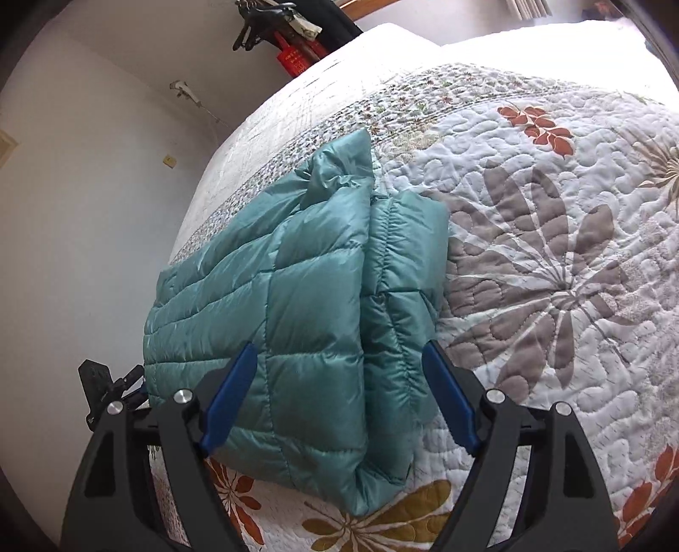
If I'm looking through this camera, how far away is point (372, 271)?
Answer: 14.2cm.
Find the quilted floral bedspread and give the pixel. Write None for anything that's not in the picture.
Answer: (552, 263)
